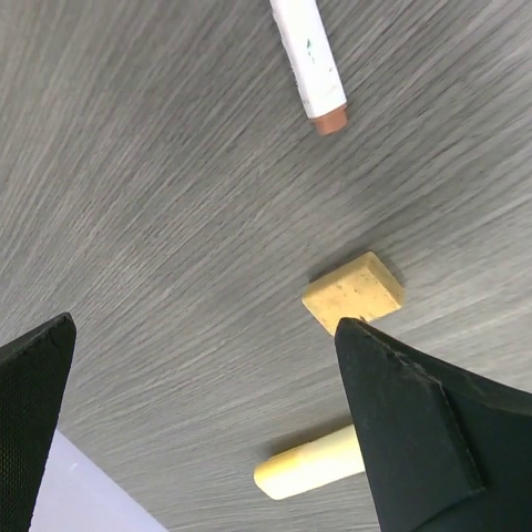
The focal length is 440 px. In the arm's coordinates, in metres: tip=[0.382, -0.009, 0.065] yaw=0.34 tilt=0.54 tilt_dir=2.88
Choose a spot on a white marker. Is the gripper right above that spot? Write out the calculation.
White marker: at (298, 19)
Spot straight below the gripper: (263, 251)
Error right in the picture ≈ 0.010 m
Error up in the picture ≈ 0.089 m
Picture right, in the arm's axes = (cos(yaw), sin(yaw)) = (cos(0.34), sin(0.34)) = (0.943, 0.333)
Picture up, in the arm's axes = (-sin(yaw), cos(yaw)) = (-0.333, 0.943)
Move = error right × picture right + error up × picture up = 0.010 × (0.943, 0.333) + 0.089 × (-0.333, 0.943) = (-0.020, 0.087) m
Target = tip + move = (0.382, -0.009) + (-0.020, 0.087) = (0.362, 0.078) m
Distance to move = √((-0.020)² + 0.087²) = 0.089 m
Lined up (within 0.02 m)? 0.089 ≥ 0.02, so no
